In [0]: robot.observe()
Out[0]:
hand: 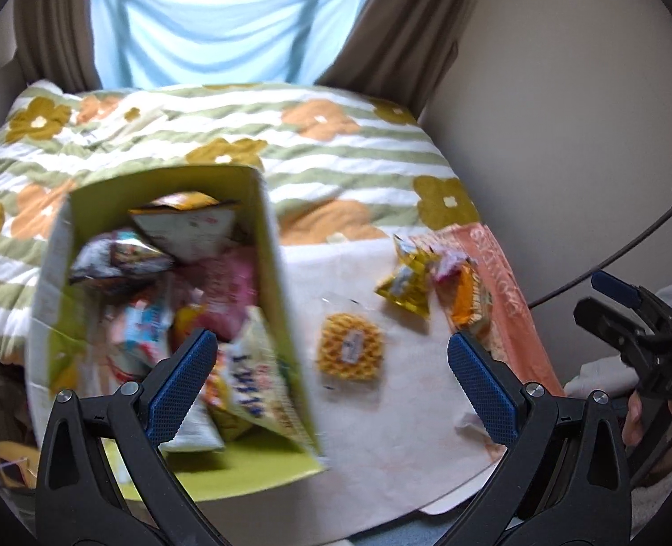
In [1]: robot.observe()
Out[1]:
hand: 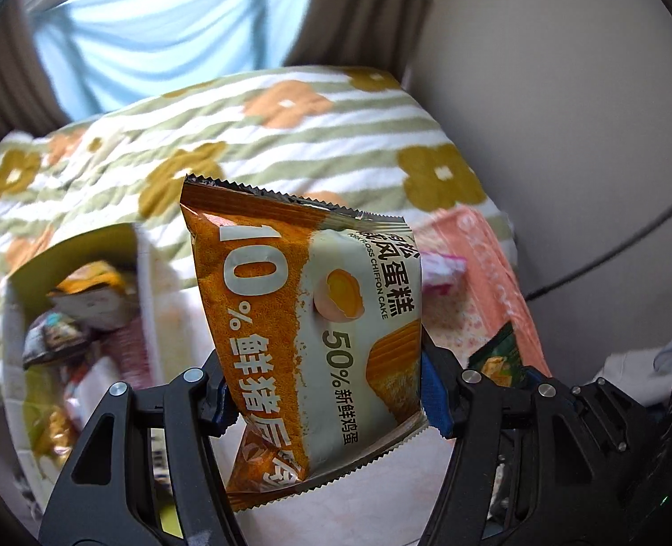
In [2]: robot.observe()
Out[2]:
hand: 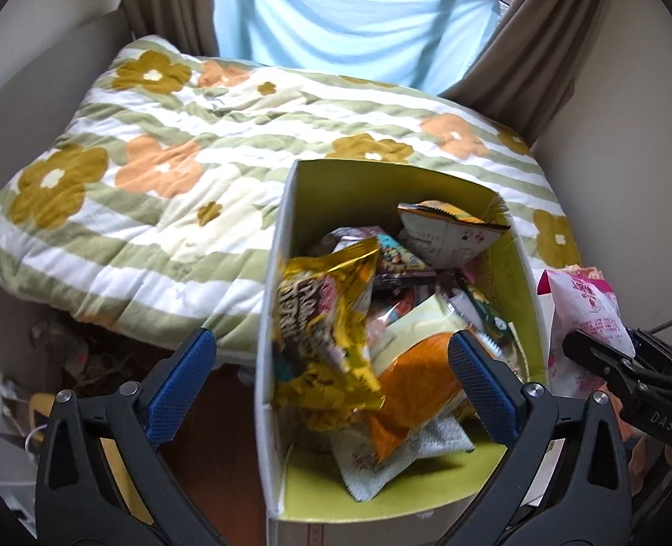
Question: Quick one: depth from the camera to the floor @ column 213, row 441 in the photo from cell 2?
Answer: ~75.1 centimetres.

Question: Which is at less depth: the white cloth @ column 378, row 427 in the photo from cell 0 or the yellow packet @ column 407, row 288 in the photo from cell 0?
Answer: The white cloth.

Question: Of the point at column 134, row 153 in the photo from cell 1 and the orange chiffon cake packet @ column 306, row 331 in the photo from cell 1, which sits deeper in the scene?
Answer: The point at column 134, row 153 in the photo from cell 1.

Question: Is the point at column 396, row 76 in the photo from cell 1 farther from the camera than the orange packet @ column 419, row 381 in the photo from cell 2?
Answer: Yes.

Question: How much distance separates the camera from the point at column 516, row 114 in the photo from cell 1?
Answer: ~61.4 centimetres.

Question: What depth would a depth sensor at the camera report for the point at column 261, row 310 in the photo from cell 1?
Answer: ~6.9 centimetres.

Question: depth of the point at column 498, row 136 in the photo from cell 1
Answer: ~72.2 centimetres.

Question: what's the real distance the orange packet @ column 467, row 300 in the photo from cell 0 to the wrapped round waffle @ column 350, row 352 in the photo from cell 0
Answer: ~18.1 centimetres.

